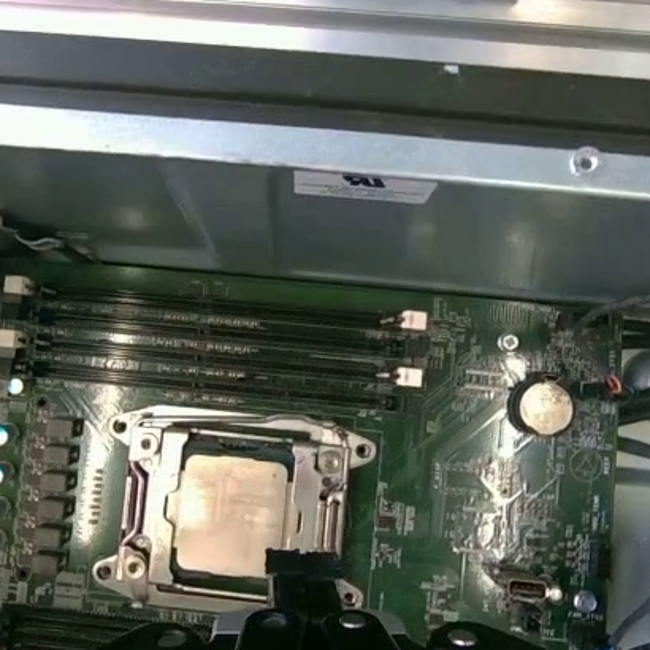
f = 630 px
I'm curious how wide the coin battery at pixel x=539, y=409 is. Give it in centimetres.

About 2.4 cm

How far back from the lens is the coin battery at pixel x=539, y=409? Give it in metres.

About 0.236 m

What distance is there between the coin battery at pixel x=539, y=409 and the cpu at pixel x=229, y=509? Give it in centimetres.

About 12.3 cm

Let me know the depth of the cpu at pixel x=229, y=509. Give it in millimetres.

About 235 mm

